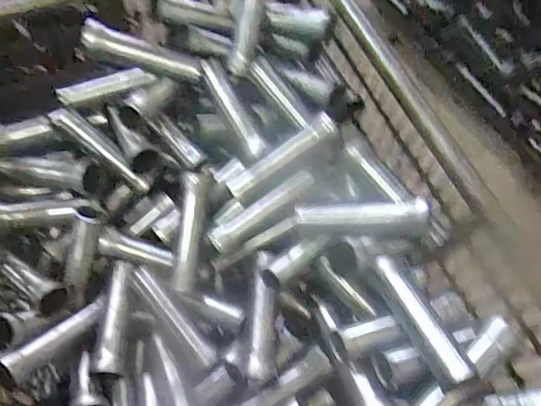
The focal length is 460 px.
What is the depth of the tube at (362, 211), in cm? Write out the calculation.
Edges: (295, 214), (429, 210)
True span: about 19.9 cm
Apparent span = sqrt((429 - 295)^2 + (214 - 210)^2) = 134 px
Depth = focal length * true span / apparent span = 460 * 19.9 / 134 = 68.3 cm
